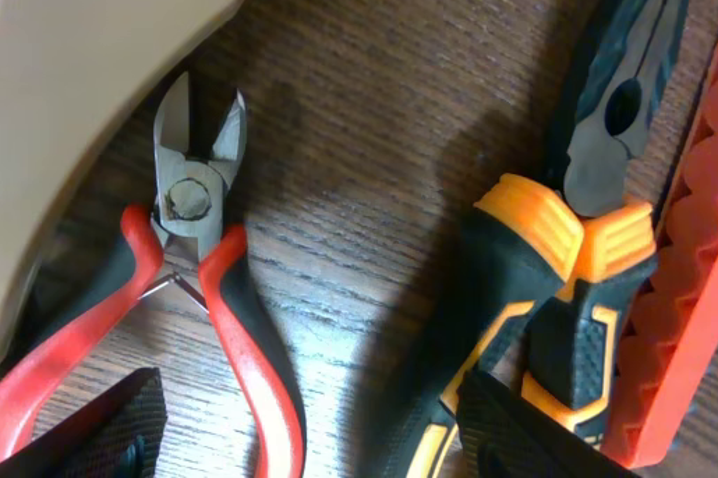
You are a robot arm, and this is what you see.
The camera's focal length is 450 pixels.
(1) Where does the long red-orange tool handle at (682, 311) sit laterally compared with the fingertips?
[A] left by 3in
[B] right by 3in
Solution: B
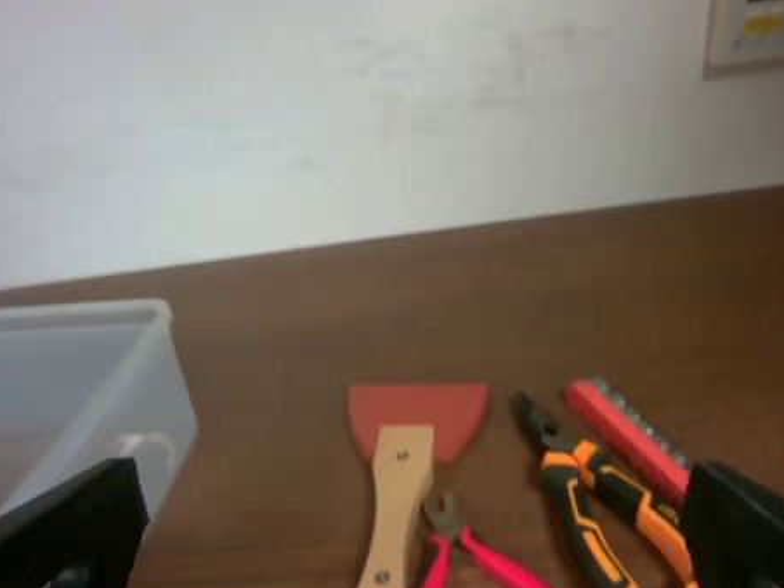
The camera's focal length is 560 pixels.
(2) Where does the container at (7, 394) sit laterally compared with the fingertips?
[A] right by 12in
[B] left by 12in
Solution: B
